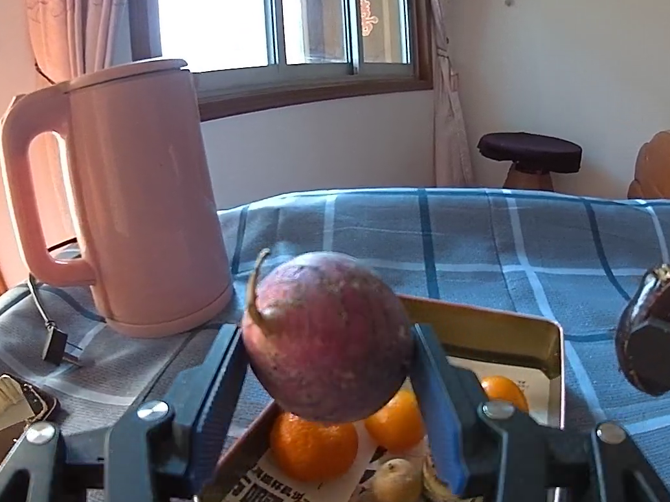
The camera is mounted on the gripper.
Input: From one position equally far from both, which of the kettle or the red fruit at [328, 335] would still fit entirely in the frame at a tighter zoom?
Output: the red fruit
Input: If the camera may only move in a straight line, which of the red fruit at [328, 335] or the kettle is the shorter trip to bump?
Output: the red fruit
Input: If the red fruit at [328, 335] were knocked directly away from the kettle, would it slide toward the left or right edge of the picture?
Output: right
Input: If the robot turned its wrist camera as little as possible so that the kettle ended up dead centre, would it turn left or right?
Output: left
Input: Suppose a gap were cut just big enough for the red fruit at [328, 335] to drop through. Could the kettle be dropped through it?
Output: no
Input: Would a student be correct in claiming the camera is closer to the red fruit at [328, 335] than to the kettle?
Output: yes
